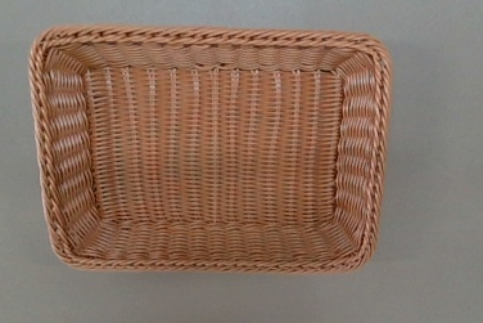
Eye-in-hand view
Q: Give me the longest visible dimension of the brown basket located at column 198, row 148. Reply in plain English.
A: The true length of the brown basket located at column 198, row 148, not its pixel size, is 33.9 cm.
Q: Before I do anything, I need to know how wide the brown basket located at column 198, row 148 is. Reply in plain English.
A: For the brown basket located at column 198, row 148, the width is 23.9 cm.
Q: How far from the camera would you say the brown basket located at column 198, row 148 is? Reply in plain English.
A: In camera coordinates, the brown basket located at column 198, row 148 has a depth of 54.7 cm.
